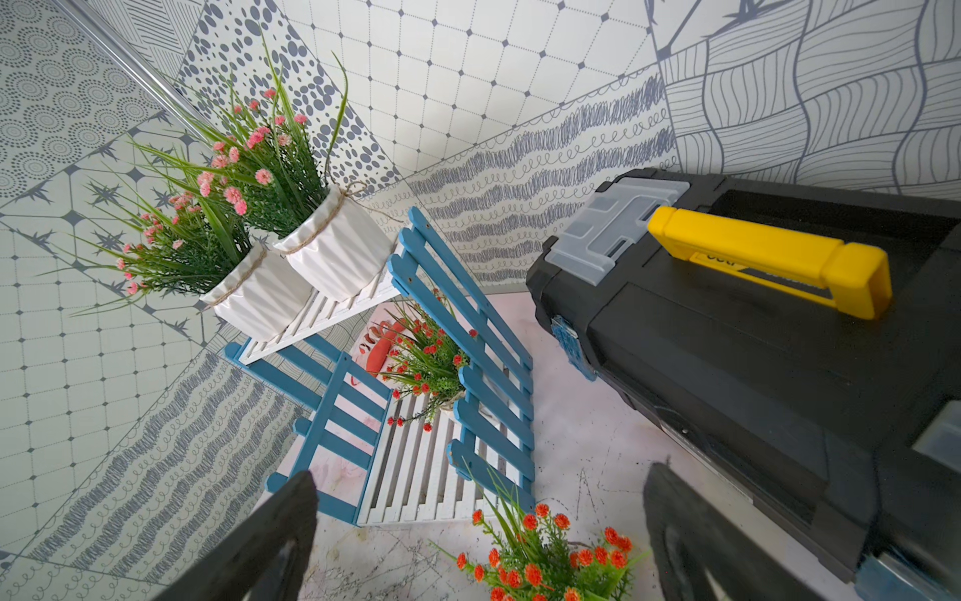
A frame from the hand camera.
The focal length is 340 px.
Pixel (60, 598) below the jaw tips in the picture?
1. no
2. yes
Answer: 2
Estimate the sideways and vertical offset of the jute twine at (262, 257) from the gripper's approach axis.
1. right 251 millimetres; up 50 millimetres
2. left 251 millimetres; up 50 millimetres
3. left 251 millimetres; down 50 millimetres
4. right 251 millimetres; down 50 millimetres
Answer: 3
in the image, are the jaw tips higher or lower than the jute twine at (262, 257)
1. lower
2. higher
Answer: 1
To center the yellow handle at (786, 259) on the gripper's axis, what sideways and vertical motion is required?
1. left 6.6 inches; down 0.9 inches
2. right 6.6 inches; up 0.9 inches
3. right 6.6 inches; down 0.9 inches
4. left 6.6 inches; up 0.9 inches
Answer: 2
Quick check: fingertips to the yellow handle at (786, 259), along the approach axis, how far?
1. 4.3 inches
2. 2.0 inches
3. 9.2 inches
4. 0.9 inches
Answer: 1
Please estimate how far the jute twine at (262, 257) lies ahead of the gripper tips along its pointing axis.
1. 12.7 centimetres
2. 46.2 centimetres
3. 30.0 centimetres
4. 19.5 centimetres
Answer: 3
